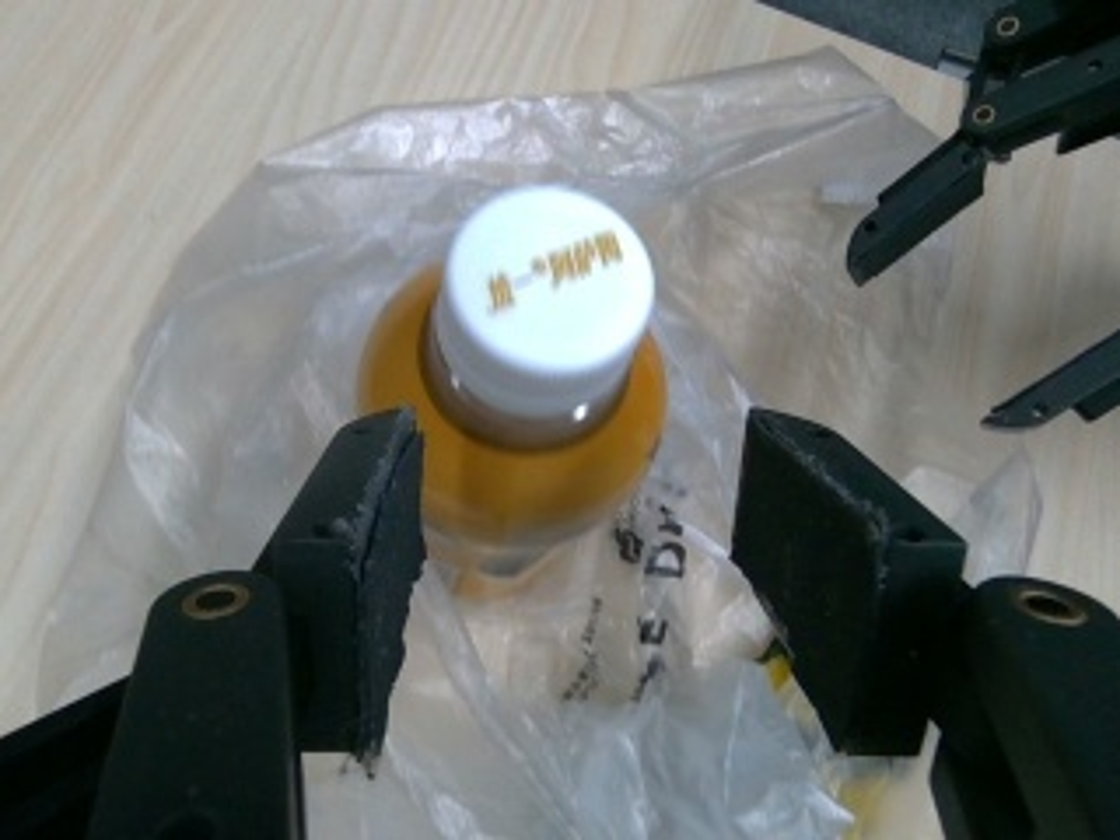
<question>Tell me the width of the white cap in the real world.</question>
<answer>About 1.1 in.</answer>
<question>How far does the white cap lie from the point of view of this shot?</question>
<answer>That's 4.1 in.</answer>
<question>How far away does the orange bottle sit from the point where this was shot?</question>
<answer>About 4.0 in.</answer>
